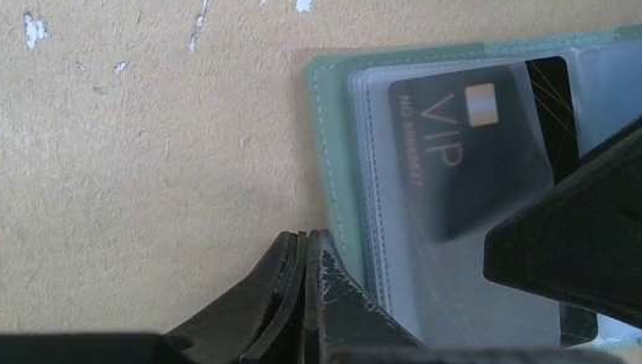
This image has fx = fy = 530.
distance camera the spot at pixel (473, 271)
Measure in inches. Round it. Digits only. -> 6
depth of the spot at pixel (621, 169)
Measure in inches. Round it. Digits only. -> 4
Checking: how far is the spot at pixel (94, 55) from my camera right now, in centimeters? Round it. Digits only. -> 14
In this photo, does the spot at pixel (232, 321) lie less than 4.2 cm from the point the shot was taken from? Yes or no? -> No.
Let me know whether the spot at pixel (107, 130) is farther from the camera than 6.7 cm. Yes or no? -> Yes.
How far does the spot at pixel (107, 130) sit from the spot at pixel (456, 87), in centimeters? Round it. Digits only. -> 10
